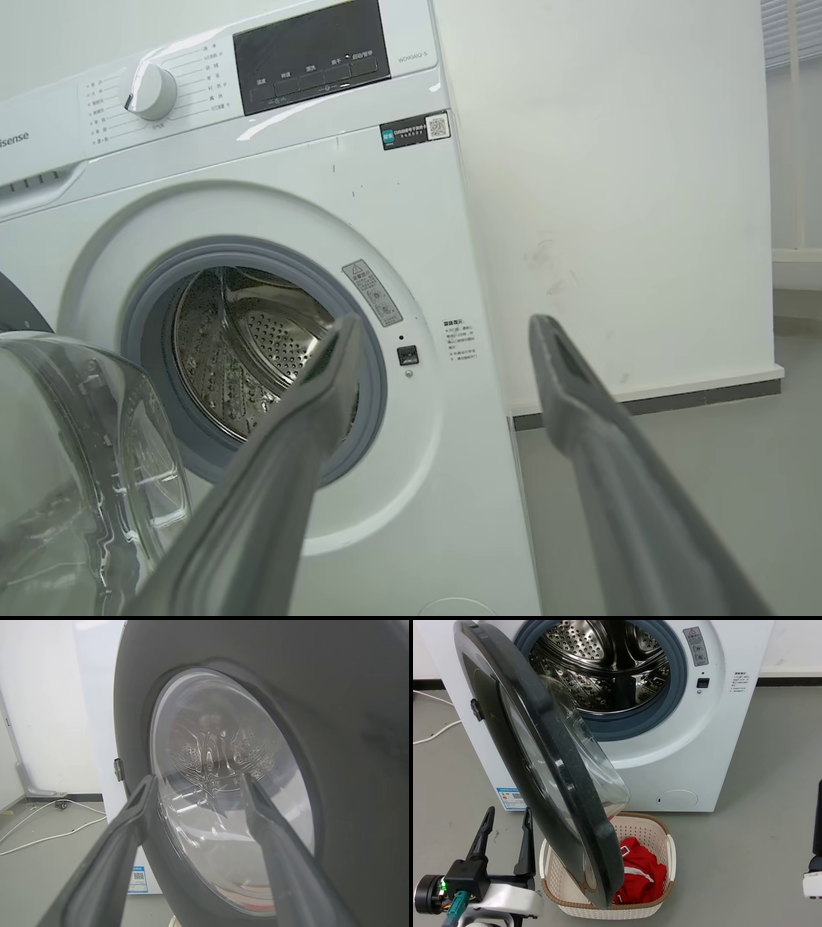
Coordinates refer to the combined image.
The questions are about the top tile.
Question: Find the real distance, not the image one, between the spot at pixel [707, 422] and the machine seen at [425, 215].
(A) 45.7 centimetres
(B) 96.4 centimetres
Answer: B

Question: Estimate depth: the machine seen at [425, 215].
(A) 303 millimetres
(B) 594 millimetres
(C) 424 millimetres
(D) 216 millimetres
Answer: C

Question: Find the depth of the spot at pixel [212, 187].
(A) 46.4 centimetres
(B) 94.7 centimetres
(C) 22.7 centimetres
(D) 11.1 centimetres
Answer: A

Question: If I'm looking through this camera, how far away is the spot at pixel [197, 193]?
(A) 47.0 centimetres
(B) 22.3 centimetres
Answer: A

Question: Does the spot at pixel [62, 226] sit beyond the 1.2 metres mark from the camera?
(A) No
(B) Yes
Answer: A

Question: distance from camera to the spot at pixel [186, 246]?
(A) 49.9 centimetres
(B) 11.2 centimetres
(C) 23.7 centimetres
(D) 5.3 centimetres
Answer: A

